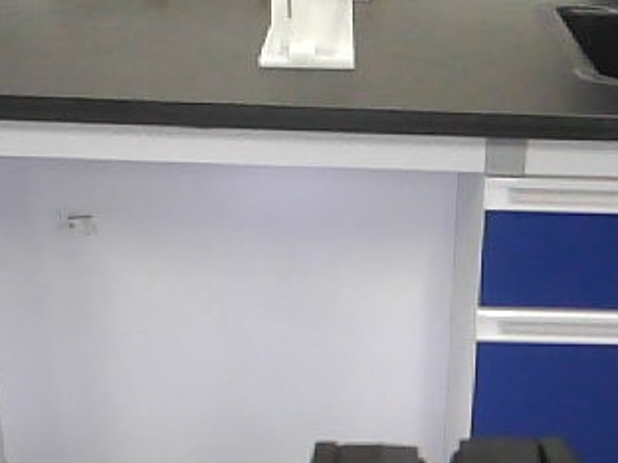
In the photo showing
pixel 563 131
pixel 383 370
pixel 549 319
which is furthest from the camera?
pixel 383 370

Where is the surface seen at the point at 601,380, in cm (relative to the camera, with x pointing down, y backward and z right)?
(15.9, -100.4, 30.8)

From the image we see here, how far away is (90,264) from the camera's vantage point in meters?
1.417

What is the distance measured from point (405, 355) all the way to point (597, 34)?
0.538 m

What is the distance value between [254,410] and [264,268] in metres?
0.235

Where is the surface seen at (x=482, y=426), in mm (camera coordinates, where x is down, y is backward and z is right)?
(211, -1037, 186)

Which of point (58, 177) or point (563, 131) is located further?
point (58, 177)

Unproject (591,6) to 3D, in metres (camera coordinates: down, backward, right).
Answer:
(-0.324, -1.379, 0.405)

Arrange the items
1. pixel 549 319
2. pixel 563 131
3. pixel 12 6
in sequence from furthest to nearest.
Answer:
1. pixel 12 6
2. pixel 549 319
3. pixel 563 131

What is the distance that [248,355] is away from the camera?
1448 mm

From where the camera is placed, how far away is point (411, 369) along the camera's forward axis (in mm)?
1428

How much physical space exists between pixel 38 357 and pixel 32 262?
15.1cm

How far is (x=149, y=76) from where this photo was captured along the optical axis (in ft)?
3.281

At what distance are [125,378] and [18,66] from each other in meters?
0.594

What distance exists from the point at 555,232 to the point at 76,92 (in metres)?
0.474

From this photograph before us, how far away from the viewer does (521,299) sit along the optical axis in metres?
0.980

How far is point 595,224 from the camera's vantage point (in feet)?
3.090

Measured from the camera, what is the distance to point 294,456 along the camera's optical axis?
4.945ft

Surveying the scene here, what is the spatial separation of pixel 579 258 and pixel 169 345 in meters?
0.698

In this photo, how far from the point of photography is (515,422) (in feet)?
3.383

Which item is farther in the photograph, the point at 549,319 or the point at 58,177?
the point at 58,177

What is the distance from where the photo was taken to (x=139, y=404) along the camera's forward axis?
58.98 inches

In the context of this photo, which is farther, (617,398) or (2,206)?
(2,206)
